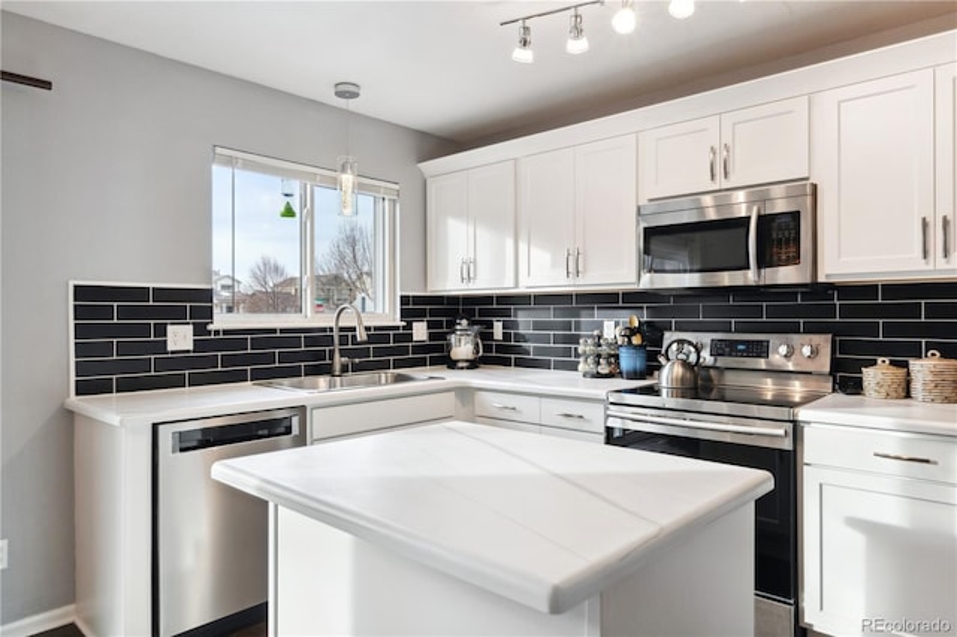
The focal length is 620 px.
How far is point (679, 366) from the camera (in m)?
2.701
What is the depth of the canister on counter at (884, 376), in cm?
230.5
